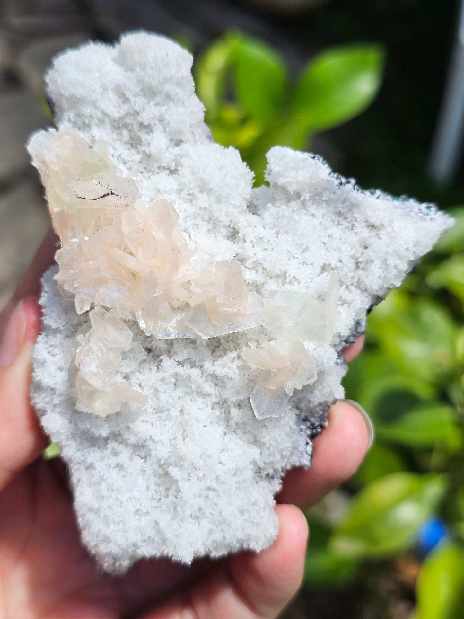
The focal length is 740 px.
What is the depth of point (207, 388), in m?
0.173
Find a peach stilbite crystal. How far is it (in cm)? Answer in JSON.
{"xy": [129, 269], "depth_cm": 16.7}
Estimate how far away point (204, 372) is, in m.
0.173
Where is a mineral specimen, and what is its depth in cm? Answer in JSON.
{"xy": [192, 304], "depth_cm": 16.7}
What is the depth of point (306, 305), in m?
0.170
